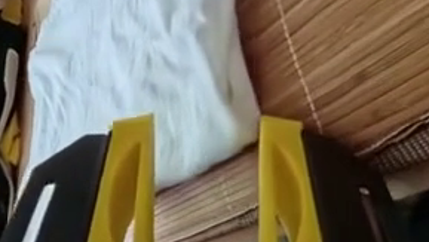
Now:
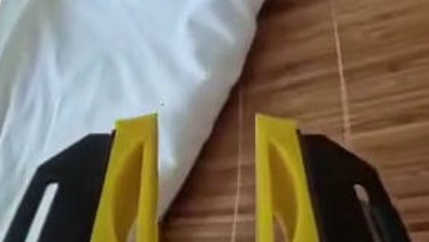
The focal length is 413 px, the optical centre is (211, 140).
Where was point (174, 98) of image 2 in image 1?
[100, 34]
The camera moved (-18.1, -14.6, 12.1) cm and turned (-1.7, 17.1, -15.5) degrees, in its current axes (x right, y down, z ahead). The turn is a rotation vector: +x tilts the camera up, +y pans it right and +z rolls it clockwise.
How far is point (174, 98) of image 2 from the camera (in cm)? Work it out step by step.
In image 1: (100, 34)
Lens distortion: too large to triangulate
Depth by eye ≈ 25.8 cm
